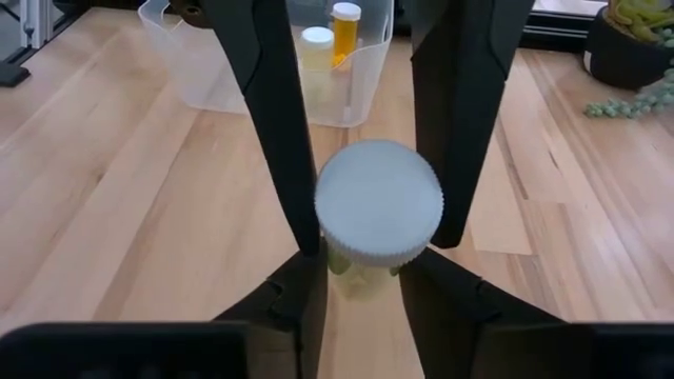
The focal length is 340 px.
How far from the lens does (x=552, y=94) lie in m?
0.37

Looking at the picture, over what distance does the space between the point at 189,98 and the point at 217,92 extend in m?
0.03

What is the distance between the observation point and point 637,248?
246mm

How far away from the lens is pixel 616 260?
23.9cm

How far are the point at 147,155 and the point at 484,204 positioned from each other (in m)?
0.27

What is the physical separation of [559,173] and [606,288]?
10.5 centimetres

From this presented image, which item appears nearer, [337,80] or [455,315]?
[455,315]

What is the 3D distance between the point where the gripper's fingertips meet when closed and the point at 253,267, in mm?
128

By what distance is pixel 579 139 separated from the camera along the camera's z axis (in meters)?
0.32

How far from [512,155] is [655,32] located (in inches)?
8.12

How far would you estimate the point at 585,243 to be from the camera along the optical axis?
0.25 metres

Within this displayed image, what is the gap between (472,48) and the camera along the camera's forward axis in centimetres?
6.7

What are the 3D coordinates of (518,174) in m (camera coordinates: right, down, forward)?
(0.155, -0.015, 0.287)

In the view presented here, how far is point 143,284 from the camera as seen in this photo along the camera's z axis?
20.6cm

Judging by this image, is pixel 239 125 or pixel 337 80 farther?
pixel 239 125

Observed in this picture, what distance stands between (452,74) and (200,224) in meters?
0.21

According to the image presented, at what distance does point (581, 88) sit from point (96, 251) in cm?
48.4

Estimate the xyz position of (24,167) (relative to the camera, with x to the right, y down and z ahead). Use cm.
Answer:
(-23.6, -1.8, 25.7)

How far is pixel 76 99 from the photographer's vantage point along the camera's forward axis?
31.3cm

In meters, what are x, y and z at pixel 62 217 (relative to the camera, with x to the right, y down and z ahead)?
(-0.186, 0.017, 0.231)

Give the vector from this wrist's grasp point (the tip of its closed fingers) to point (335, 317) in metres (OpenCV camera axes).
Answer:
(-0.010, 0.055, 0.092)

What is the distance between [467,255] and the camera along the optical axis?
0.766 feet

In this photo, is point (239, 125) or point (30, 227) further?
point (239, 125)

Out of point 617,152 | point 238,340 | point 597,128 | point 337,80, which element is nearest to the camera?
point 238,340

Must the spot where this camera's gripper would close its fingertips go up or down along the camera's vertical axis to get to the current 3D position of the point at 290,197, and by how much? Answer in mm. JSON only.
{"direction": "up", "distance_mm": 17}

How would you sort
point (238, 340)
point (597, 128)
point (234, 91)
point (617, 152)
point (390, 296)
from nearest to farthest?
point (238, 340) → point (390, 296) → point (234, 91) → point (617, 152) → point (597, 128)

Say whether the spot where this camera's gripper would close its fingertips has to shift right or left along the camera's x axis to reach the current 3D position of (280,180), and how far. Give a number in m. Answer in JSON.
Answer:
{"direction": "left", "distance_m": 0.022}
